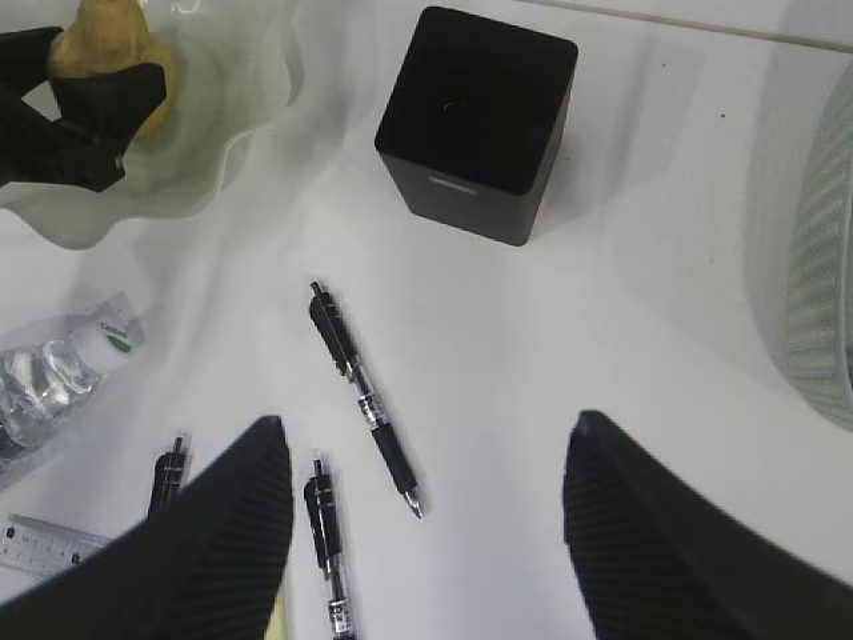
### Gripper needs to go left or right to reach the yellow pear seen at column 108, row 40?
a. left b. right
a

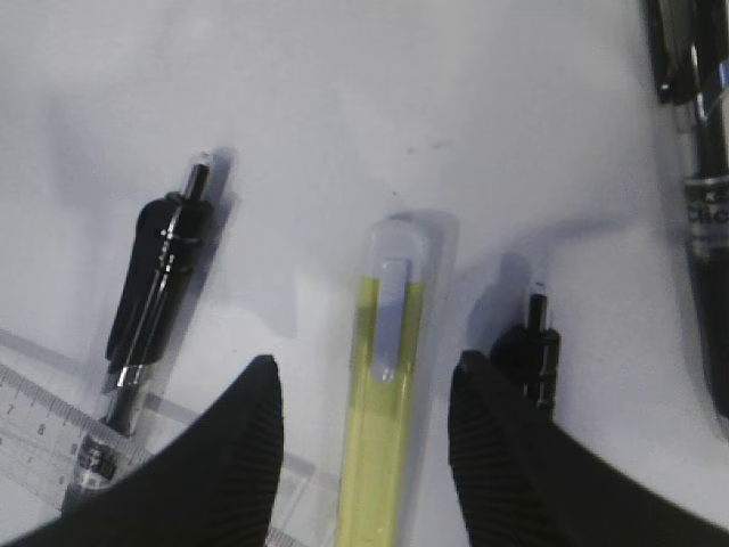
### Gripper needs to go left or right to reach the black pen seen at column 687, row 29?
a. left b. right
b

